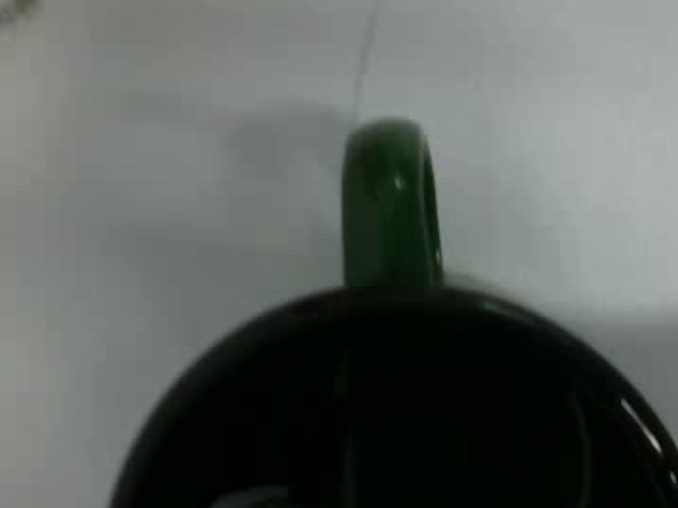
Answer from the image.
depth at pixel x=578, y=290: 0.24 metres
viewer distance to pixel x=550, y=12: 0.23 metres
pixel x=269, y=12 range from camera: 0.24 metres
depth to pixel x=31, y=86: 0.24 metres
